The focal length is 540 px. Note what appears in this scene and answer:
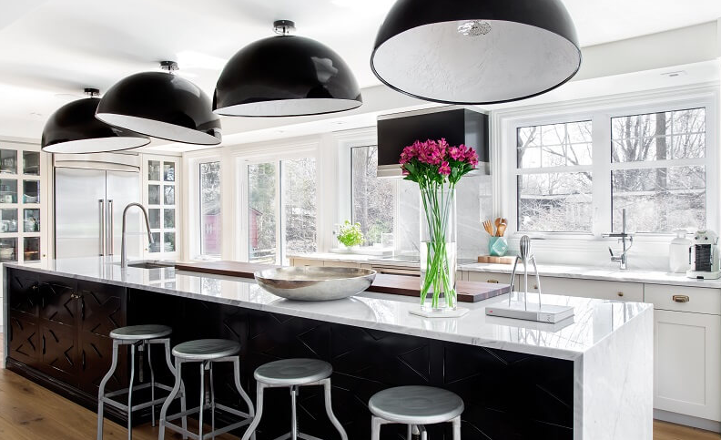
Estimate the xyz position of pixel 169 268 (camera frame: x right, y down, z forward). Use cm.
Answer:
(-135, 34, 386)

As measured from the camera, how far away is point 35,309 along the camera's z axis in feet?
14.0

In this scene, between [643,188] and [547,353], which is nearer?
[547,353]

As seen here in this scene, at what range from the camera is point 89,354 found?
3582 millimetres

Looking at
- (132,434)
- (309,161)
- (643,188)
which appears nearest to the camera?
(132,434)

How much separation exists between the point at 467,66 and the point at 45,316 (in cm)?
379

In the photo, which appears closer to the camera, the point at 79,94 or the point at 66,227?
the point at 79,94

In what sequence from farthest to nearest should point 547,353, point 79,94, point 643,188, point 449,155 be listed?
point 79,94 > point 643,188 > point 449,155 > point 547,353

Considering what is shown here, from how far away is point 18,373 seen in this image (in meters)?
4.44

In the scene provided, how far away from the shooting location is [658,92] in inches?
149

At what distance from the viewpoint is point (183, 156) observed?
739cm

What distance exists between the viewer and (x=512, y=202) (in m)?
4.61

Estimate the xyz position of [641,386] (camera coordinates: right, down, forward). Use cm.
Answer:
(104, 62, 200)

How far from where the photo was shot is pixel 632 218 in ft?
13.2

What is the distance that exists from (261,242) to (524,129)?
344cm

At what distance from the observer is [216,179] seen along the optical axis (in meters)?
7.13

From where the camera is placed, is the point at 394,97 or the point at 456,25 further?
the point at 394,97

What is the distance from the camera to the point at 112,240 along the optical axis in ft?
21.4

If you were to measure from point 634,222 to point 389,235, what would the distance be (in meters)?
2.25

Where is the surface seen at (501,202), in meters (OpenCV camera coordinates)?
(1.21, -0.15, 4.63)

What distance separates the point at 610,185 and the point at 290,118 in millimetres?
2835

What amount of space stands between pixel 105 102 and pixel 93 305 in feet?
4.34

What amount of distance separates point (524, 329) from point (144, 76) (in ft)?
8.51
